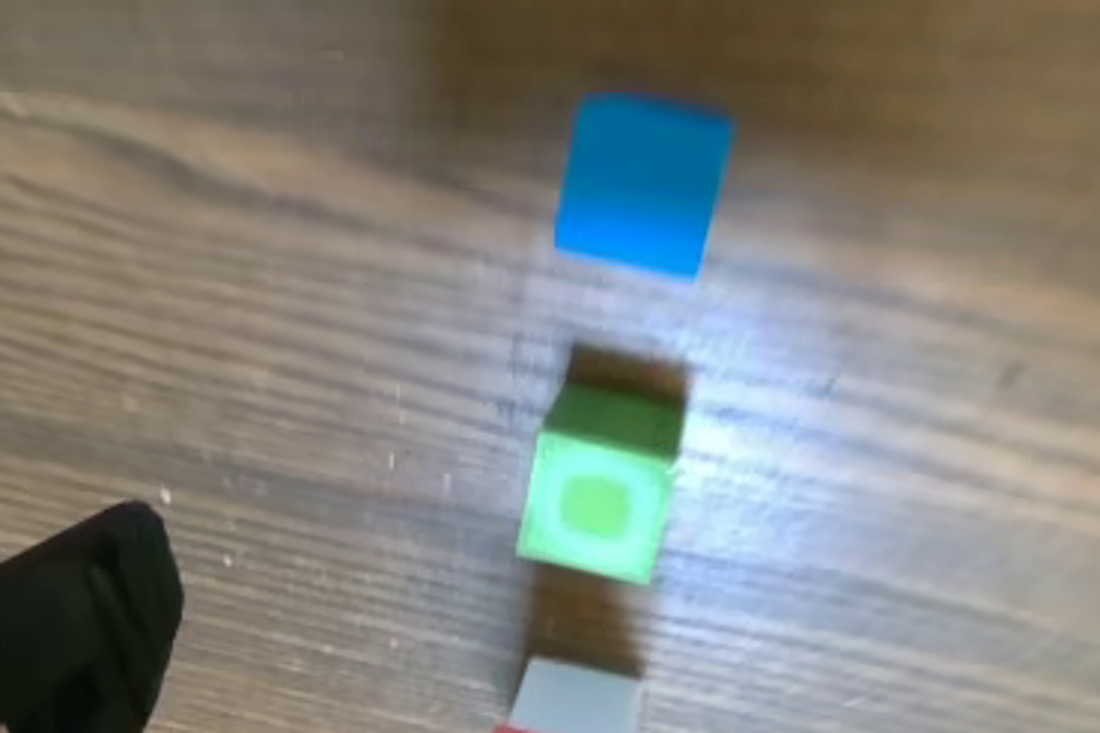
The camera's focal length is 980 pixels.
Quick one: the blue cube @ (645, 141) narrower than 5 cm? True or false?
True
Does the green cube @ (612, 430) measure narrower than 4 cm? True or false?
True
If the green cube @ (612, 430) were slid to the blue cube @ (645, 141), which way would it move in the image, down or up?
up
